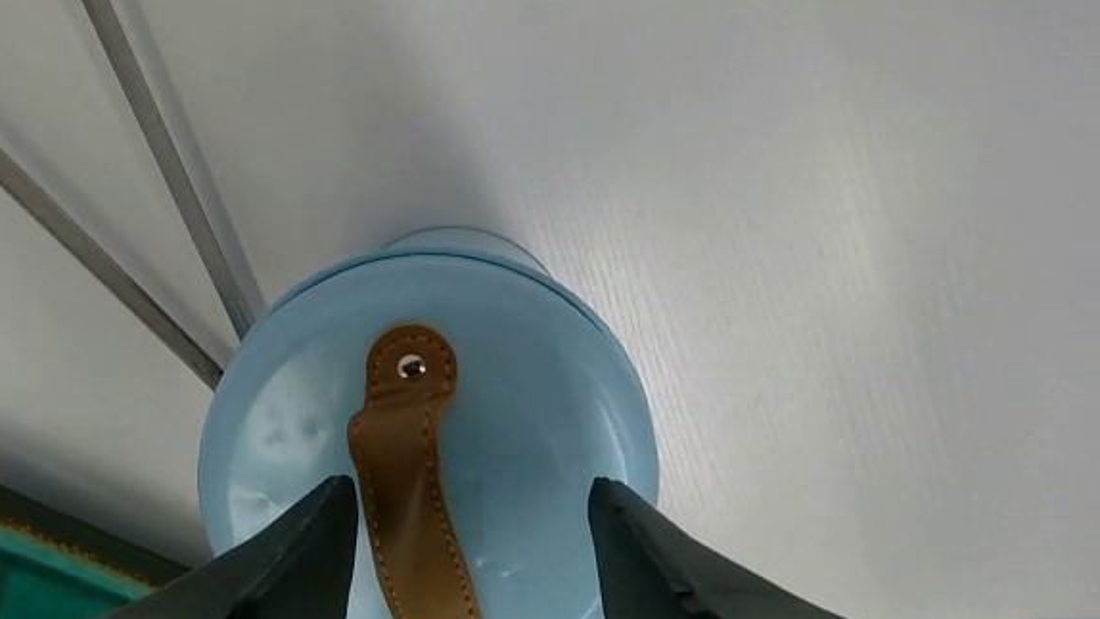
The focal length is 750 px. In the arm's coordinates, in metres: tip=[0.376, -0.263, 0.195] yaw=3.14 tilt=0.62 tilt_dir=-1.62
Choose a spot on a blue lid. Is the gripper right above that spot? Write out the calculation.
Blue lid: pixel (549, 416)
Spot straight below the gripper: (478, 463)
Error right in the image ≈ 0.016 m
Error up in the image ≈ 0.009 m
Image right, in the arm's axes = (cos(yaw), sin(yaw)) = (cos(3.14), sin(3.14)) = (-1.000, 0.002)
Image up, in the arm's axes = (-sin(yaw), cos(yaw)) = (-0.002, -1.000)
Move = error right × image right + error up × image up = 0.016 × (-1.000, 0.002) + 0.009 × (-0.002, -1.000) = (-0.016, -0.009) m
Goal = tip + move = (0.376, -0.263) + (-0.016, -0.009) = (0.360, -0.272) m
Distance to move = √((-0.016)² + (-0.009)²) = 0.018 m
Lined up (within 0.02 m)? 0.018 < 0.02, so yes
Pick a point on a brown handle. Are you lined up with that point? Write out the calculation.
Brown handle: pixel (412, 363)
Spot straight below the gripper: (478, 463)
Error right in the image ≈ -0.014 m
Error up in the image ≈ 0.023 m
Image right, in the arm's axes = (cos(yaw), sin(yaw)) = (cos(3.14), sin(3.14)) = (-1.000, 0.002)
Image up, in the arm's axes = (-sin(yaw), cos(yaw)) = (-0.002, -1.000)
Move = error right × image right + error up × image up = -0.014 × (-1.000, 0.002) + 0.023 × (-0.002, -1.000) = (0.014, -0.023) m
Goal = tip + move = (0.376, -0.263) + (0.014, -0.023) = (0.390, -0.286) m
Distance to move = √(0.014² + (-0.023)²) = 0.027 m
Lined up (within 0.02 m)? 0.027 ≥ 0.02, so no
